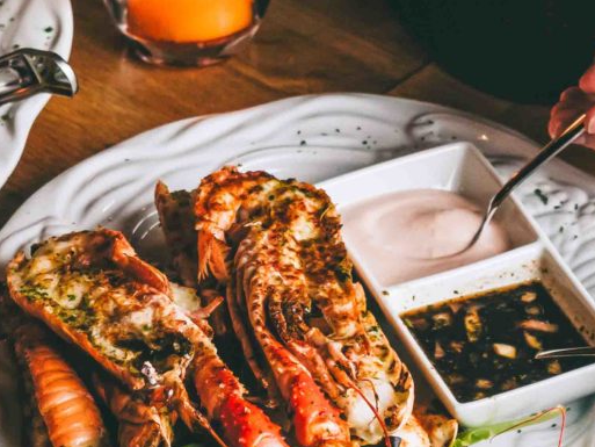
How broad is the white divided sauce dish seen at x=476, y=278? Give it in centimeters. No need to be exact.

7 centimeters.

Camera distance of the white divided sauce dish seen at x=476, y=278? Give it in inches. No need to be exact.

26 inches.

